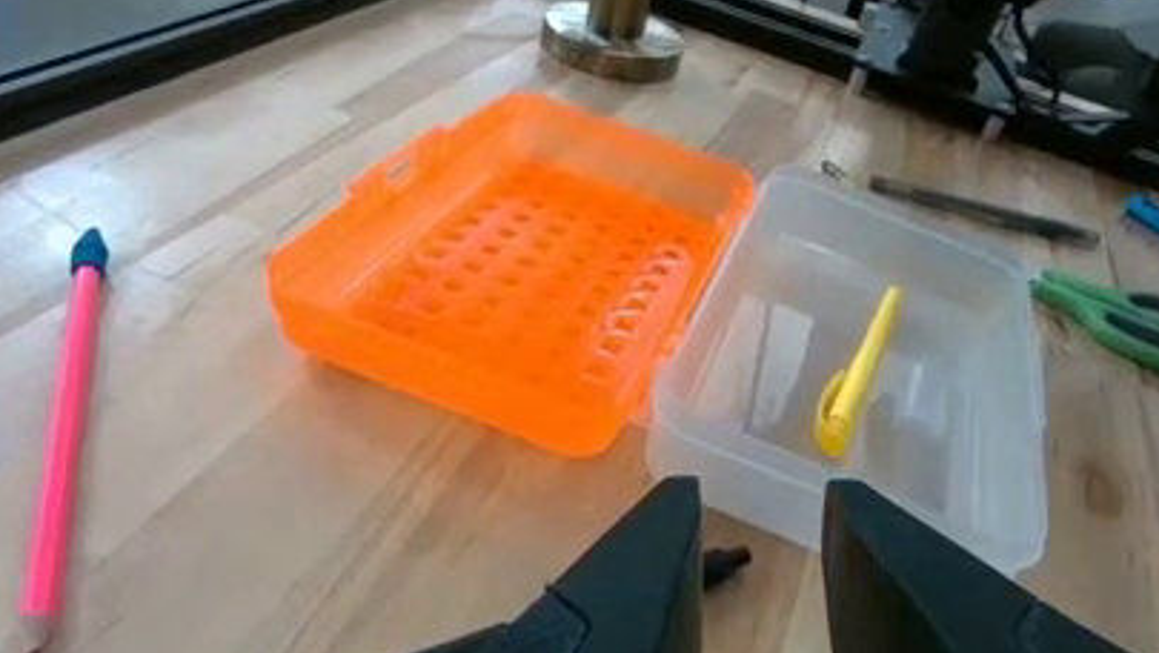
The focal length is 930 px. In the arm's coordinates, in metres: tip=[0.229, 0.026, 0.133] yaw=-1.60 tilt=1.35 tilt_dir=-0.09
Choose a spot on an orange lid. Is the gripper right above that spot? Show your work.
Orange lid: pixel (507, 264)
Where the gripper would land: below the image
Gap right in the image ~ -0.060 m
Gap up in the image ~ 0.269 m
Image right, in the arm's axes = (cos(yaw), sin(yaw)) = (cos(-1.60), sin(-1.60)) = (-0.029, -1.000)
Image up, in the arm's axes = (-sin(yaw), cos(yaw)) = (1.000, -0.029)
Move = gap right * image right + gap up * image up = -0.060 * (-0.029, -1.000) + 0.269 * (1.000, -0.029) = (0.271, 0.052) m
Target = tip + move = (0.229, 0.026) + (0.271, 0.052) = (0.500, 0.078) m
Distance to move = sqrt(0.271**2 + 0.052**2) = 0.276 m
Lined up (within 0.02 m)? 0.276 >= 0.02, so no
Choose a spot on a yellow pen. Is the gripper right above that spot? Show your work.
Yellow pen: pixel (857, 373)
Where the gripper would land: below the image
Gap right in the image ~ 0.086 m
Gap up in the image ~ 0.230 m
Image right, in the arm's axes = (cos(yaw), sin(yaw)) = (cos(-1.60), sin(-1.60)) = (-0.029, -1.000)
Image up, in the arm's axes = (-sin(yaw), cos(yaw)) = (1.000, -0.029)
Move = gap right * image right + gap up * image up = 0.086 * (-0.029, -1.000) + 0.230 * (1.000, -0.029) = (0.228, -0.093) m
Target = tip + move = (0.229, 0.026) + (0.228, -0.093) = (0.457, -0.067) m
Distance to move = sqrt(0.228**2 + (-0.093)**2) = 0.246 m
Lined up (within 0.02 m)? 0.246 >= 0.02, so no
